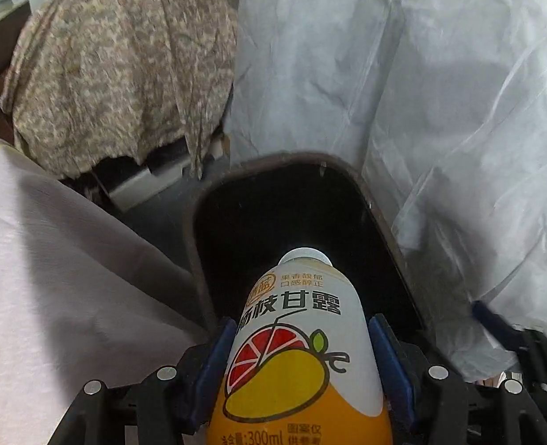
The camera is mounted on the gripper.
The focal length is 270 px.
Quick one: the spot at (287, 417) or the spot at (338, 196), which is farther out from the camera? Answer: the spot at (338, 196)
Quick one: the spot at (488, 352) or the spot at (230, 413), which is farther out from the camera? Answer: the spot at (488, 352)
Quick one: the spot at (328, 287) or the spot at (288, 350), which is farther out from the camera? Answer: the spot at (328, 287)
